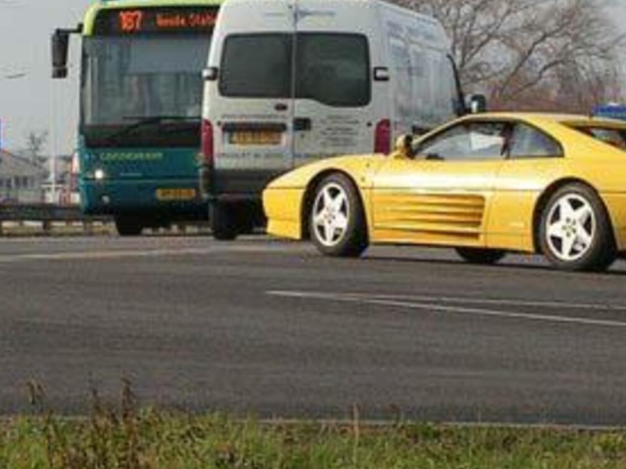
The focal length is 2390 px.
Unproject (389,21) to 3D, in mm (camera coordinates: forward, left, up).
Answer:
(28489, -908, 2538)

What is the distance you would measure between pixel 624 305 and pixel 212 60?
11874 mm

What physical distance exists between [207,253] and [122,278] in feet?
13.9

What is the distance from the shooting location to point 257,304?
15478 mm

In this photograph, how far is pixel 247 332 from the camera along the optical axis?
13.7 meters

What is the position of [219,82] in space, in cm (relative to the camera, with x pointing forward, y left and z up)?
(2737, 107, 174)

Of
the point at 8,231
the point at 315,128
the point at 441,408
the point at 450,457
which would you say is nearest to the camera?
the point at 450,457

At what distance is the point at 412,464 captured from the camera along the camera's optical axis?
852cm

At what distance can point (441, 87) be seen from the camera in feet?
104

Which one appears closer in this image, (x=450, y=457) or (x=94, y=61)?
(x=450, y=457)

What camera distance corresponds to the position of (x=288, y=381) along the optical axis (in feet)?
37.3

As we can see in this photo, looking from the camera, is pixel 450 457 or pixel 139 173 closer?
pixel 450 457

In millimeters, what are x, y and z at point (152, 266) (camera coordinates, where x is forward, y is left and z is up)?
(19084, 1281, -259)

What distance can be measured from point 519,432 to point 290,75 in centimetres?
1811

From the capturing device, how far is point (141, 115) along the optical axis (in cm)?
3128

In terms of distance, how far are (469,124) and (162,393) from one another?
9929mm

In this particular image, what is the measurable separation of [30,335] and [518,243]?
729 centimetres

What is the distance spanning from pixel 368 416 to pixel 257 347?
2985mm

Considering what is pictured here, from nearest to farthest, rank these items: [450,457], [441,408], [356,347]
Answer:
1. [450,457]
2. [441,408]
3. [356,347]

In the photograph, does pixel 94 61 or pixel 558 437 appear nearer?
pixel 558 437

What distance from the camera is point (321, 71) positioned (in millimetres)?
27438

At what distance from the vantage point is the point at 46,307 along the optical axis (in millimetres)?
14877

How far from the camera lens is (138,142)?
31.2 m
